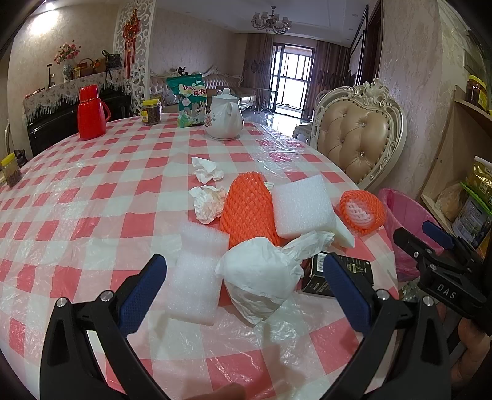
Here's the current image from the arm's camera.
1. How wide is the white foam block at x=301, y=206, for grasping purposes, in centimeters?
Approximately 6.8 cm.
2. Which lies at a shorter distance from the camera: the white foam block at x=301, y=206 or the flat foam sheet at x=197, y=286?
The flat foam sheet is closest.
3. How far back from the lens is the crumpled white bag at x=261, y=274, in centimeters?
It's 15.8 cm away.
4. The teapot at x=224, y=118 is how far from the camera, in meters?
I'd say 0.527 m.
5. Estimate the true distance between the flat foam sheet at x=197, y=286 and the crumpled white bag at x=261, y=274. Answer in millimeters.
It comes to 65 mm.
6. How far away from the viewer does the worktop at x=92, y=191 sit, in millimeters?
The worktop at x=92, y=191 sits about 314 mm away.
